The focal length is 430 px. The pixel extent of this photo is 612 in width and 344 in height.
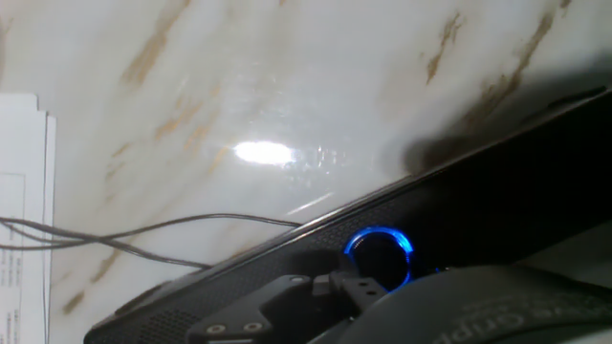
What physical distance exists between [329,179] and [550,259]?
140 mm

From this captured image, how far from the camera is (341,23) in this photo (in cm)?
26.8

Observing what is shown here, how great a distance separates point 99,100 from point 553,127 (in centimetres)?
26.3

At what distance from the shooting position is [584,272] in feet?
0.87

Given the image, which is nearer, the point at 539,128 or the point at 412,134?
the point at 539,128

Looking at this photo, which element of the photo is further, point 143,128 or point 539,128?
point 143,128

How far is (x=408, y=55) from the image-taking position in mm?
267

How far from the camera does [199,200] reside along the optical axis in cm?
28.0

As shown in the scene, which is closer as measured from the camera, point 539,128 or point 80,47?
point 539,128

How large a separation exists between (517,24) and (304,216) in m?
0.17

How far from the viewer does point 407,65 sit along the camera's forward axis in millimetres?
268

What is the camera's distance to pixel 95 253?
28.6 cm

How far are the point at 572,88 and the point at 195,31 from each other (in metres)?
0.23

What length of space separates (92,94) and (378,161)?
0.19 meters

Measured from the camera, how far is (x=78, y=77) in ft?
0.92

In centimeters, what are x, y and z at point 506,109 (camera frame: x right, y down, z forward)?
(11.9, -3.9, 26.6)

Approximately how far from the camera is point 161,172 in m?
0.28

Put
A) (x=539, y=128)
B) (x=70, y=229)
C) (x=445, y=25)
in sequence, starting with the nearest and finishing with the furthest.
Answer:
(x=539, y=128)
(x=445, y=25)
(x=70, y=229)

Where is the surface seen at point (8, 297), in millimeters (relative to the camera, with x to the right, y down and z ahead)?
(-204, 83, 290)

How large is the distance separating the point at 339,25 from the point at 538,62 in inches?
4.83

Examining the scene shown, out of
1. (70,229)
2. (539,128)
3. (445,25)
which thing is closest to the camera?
(539,128)

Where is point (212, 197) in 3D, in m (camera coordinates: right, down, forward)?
(-0.064, 0.015, 0.279)

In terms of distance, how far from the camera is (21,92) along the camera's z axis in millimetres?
283
